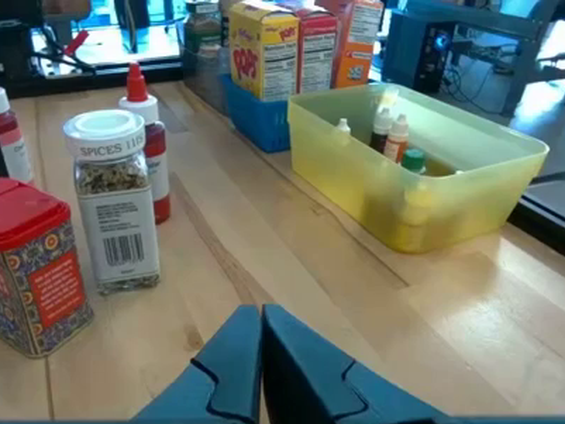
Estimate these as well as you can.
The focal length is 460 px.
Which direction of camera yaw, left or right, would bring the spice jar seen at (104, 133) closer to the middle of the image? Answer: left
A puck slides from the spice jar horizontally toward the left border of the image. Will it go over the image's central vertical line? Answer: no
